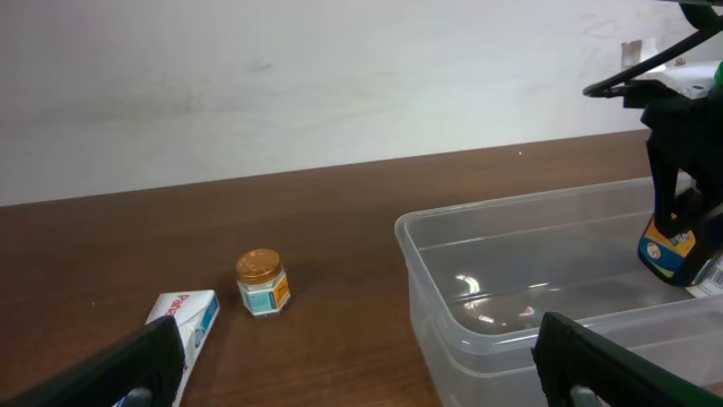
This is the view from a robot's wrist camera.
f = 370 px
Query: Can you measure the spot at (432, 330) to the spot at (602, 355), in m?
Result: 0.182 m
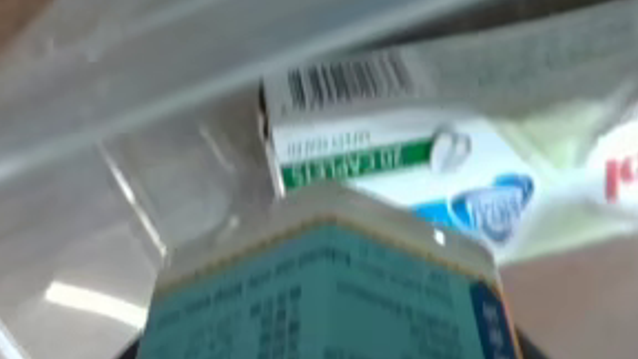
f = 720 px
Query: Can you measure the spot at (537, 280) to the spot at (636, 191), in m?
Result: 0.068 m
